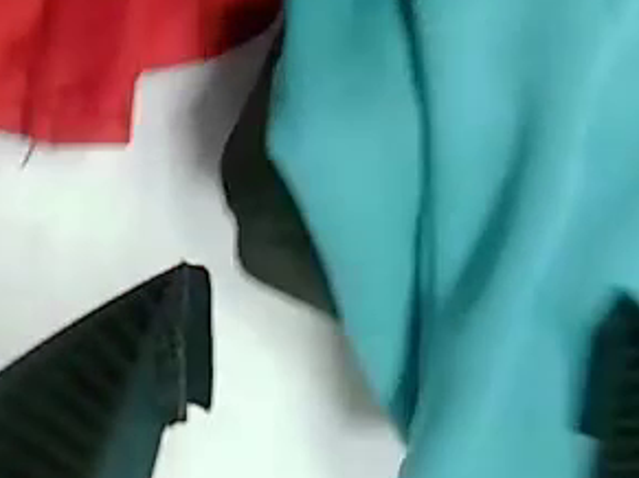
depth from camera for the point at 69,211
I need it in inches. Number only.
8.5
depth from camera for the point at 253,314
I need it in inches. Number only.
9.0
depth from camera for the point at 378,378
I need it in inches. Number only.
7.7
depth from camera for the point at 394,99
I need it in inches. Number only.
6.1
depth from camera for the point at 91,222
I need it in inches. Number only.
8.5
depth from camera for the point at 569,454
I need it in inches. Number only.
7.8
